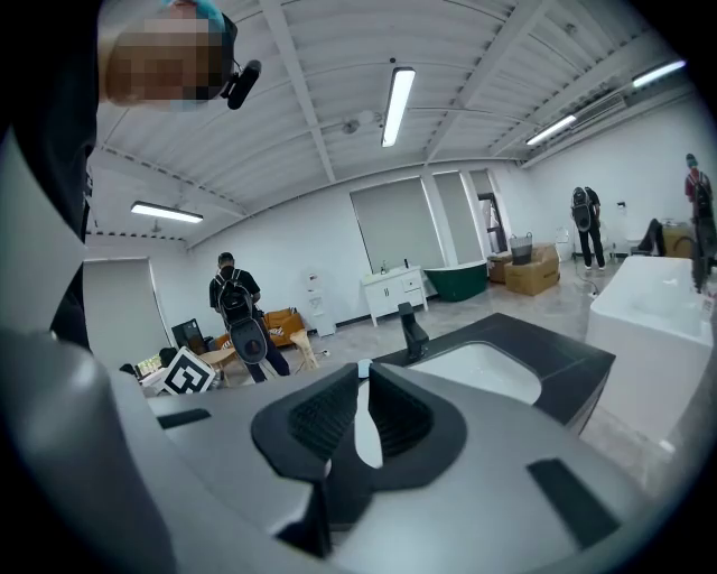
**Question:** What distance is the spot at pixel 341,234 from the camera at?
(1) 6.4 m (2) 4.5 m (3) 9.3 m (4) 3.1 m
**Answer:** 4

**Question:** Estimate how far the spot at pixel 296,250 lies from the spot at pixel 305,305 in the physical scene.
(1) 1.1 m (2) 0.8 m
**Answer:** 1

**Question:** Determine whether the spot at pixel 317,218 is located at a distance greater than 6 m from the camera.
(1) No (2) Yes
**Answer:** 1

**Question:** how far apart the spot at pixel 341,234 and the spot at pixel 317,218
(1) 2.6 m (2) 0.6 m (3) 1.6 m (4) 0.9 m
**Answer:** 2

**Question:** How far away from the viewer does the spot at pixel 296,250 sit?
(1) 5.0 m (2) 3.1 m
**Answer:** 2

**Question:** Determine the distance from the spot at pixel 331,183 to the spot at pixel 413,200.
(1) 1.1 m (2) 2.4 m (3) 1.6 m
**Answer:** 3

